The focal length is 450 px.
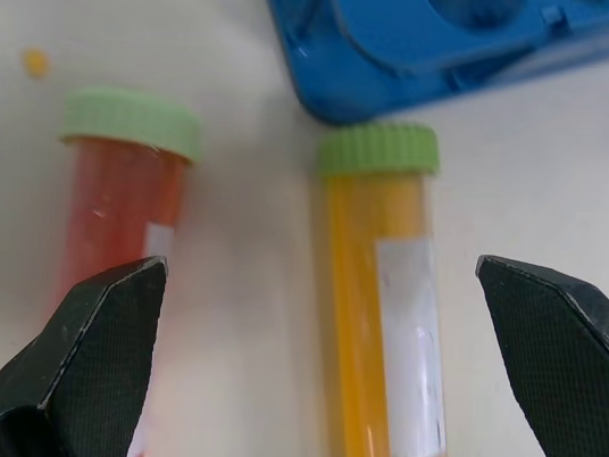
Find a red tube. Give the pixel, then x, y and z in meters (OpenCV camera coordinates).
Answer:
[122,215], at (-0.043, -0.003, 0.103)

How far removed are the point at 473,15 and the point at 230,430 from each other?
13.0cm

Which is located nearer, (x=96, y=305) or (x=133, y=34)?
(x=96, y=305)

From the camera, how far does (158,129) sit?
106 mm

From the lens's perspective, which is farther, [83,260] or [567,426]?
[83,260]

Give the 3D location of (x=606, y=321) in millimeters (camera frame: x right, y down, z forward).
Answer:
(45, 14, 67)

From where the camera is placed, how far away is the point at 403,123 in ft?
0.483

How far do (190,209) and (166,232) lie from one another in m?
0.018

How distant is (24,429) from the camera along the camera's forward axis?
54 mm

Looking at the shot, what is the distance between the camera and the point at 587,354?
0.067 m

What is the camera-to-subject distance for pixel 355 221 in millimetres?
119

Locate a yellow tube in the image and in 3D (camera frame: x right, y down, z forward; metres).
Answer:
(382, 299), at (0.020, 0.018, 0.116)

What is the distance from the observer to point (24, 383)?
0.187ft

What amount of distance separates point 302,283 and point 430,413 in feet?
0.162

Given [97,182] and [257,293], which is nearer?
[97,182]

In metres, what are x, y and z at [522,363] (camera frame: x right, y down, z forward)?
(0.041, 0.025, 0.084)

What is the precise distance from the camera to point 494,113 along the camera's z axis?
156mm

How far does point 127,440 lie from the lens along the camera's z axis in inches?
2.96

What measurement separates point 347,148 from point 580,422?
0.252 feet
